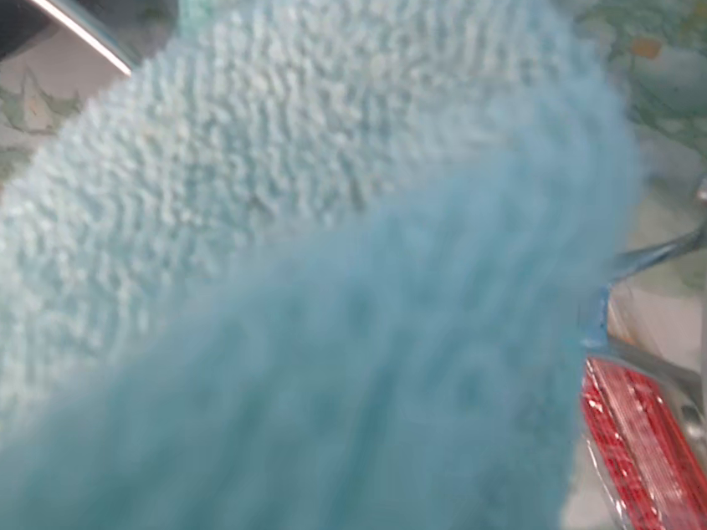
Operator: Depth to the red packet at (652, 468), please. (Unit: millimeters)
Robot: About 301 millimeters
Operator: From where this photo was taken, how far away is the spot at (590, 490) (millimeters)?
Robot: About 309 millimeters
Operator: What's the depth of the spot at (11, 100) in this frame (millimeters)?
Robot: About 300 millimeters
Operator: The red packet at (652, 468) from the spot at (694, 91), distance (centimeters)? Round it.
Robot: About 16 centimeters
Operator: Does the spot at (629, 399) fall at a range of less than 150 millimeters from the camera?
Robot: No
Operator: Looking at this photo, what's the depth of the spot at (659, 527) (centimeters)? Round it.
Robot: About 31 centimeters
